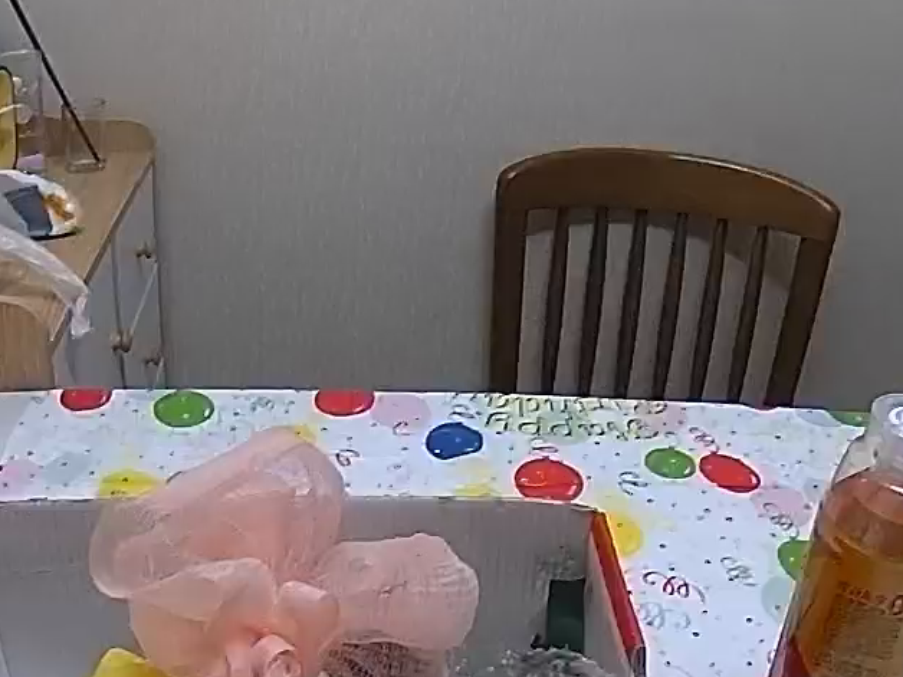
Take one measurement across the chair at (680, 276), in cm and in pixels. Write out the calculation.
Real span ≈ 43.2 cm
Edges: (493, 266), (824, 284)
Apparent span = sqrt((824 - 493)^2 + (284 - 266)^2) = 331 px
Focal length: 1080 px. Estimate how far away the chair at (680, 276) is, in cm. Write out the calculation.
Depth = focal length * real span / apparent span = 1080 * 43.2 / 331 = 141.0 cm
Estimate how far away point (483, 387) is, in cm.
147.5
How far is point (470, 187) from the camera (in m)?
1.321
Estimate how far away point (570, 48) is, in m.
1.240
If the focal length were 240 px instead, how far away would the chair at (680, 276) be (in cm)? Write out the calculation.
Depth = focal length * real span / apparent span = 240 * 43.2 / 331 = 31.3 cm
